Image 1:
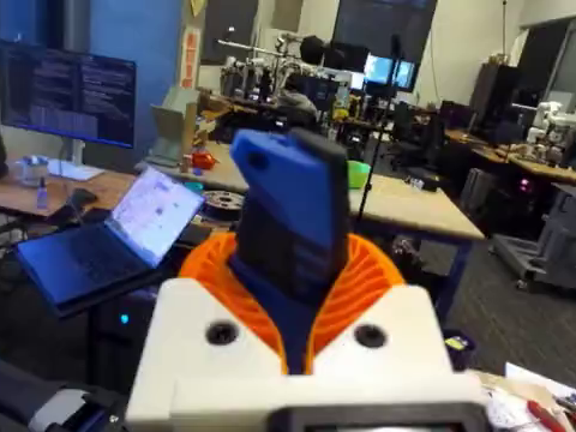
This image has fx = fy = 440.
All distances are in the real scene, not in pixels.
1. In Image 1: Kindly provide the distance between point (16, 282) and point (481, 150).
Somewhere around 527 centimeters.
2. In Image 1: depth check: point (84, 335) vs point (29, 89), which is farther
Farther: point (84, 335)
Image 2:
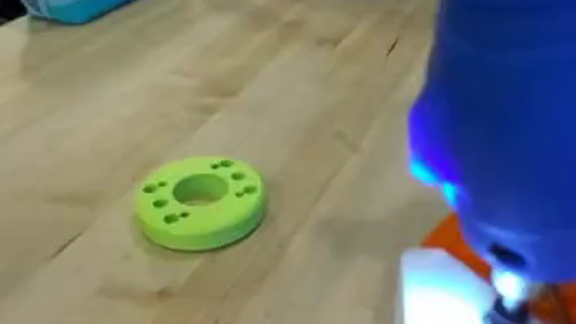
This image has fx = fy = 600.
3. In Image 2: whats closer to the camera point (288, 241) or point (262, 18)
Closer: point (288, 241)
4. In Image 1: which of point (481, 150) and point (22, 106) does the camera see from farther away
Point (481, 150), it's more distant.
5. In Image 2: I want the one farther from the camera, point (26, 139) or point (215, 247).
Farther: point (26, 139)
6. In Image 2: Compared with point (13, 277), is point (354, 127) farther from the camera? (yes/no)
Yes
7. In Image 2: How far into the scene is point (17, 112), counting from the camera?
Its depth is about 57 centimeters.
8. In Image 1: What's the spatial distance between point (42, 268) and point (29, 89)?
I'd say 115 centimeters.
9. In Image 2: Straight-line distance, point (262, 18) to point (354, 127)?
Somewhere around 27 centimeters.
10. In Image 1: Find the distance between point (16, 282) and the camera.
Looks like 237 centimeters.
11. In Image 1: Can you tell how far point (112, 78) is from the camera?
176 centimeters from the camera.
